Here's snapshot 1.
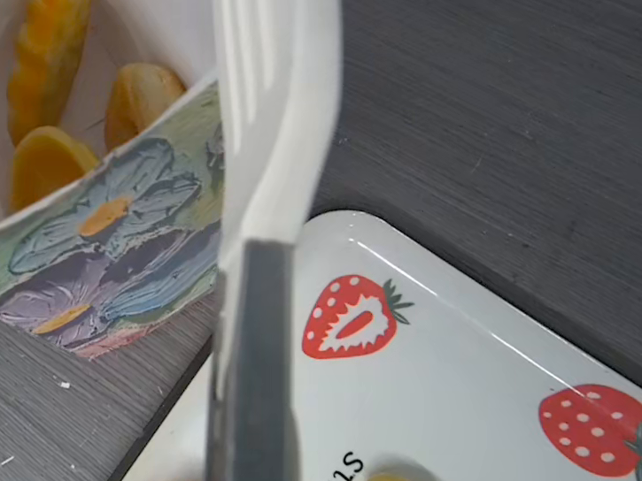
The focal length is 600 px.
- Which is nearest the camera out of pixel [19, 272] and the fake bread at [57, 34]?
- pixel [19, 272]
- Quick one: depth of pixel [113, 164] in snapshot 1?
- 14.1 cm
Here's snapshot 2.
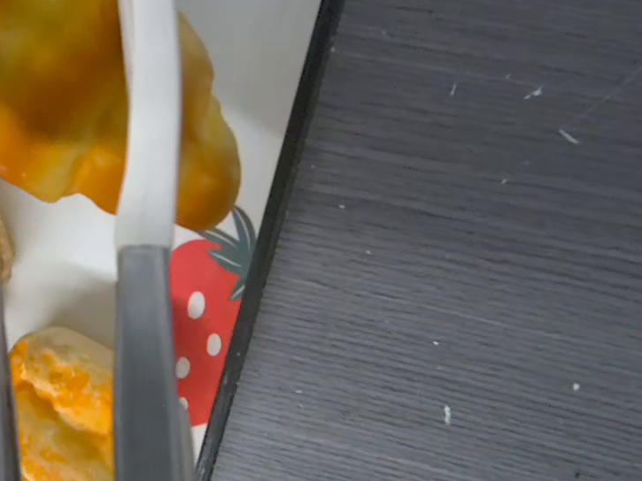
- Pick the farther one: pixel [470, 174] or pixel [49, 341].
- pixel [470, 174]
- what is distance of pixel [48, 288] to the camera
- 20.5 cm
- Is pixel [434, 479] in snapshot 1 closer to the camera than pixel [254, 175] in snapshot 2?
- nope
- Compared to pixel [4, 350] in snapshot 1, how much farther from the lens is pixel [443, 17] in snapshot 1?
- 13.2 cm
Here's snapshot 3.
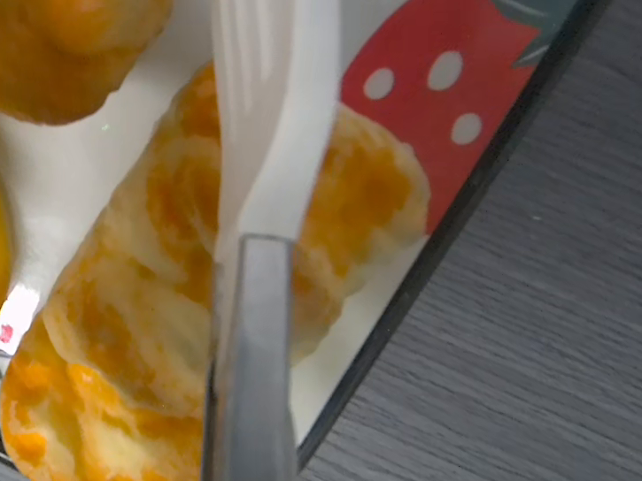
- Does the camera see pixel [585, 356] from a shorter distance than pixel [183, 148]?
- nope
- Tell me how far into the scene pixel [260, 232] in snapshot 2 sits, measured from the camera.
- 21.3 cm
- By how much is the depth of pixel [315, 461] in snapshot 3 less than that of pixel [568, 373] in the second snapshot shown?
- 5.4 cm
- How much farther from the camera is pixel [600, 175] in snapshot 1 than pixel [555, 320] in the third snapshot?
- 25.8 cm
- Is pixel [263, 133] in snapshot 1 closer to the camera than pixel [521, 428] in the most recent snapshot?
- yep
